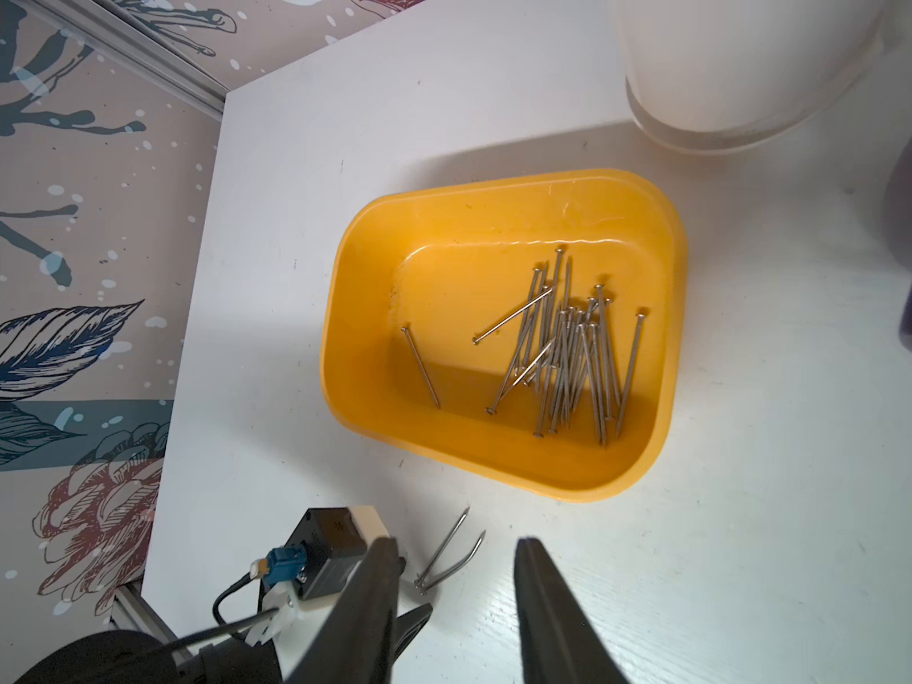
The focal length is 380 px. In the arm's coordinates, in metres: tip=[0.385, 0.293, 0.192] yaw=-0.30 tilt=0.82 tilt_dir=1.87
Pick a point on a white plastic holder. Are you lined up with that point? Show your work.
White plastic holder: pixel (735, 58)
Where the gripper would land if it went straight down: (574, 487)
Offset right in the image: about 0.080 m
Offset up in the image: about 0.165 m
Image right, in the arm's axes = (cos(yaw), sin(yaw)) = (cos(-0.30), sin(-0.30)) = (0.955, -0.296)
Image up, in the arm's axes = (-sin(yaw), cos(yaw)) = (0.296, 0.955)
Move = offset right * image right + offset up * image up = 0.080 * (0.955, -0.296) + 0.165 * (0.296, 0.955) = (0.125, 0.134) m
Target = tip + move = (0.385, 0.293) + (0.125, 0.134) = (0.510, 0.427) m
Distance to move = sqrt(0.125^2 + 0.134^2) = 0.183 m
Lined up (within 0.02 m)? 0.183 >= 0.02, so no
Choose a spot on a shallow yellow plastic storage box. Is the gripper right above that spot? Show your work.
Shallow yellow plastic storage box: pixel (497, 184)
Where the gripper would land if it went straight down: (574, 487)
Offset right in the image: about -0.037 m
Offset up in the image: about 0.161 m
Image right, in the arm's axes = (cos(yaw), sin(yaw)) = (cos(-0.30), sin(-0.30)) = (0.955, -0.296)
Image up, in the arm's axes = (-sin(yaw), cos(yaw)) = (0.296, 0.955)
Move = offset right * image right + offset up * image up = -0.037 * (0.955, -0.296) + 0.161 * (0.296, 0.955) = (0.012, 0.165) m
Target = tip + move = (0.385, 0.293) + (0.012, 0.165) = (0.397, 0.458) m
Distance to move = sqrt(0.012^2 + 0.165^2) = 0.165 m
Lined up (within 0.02 m)? 0.165 >= 0.02, so no
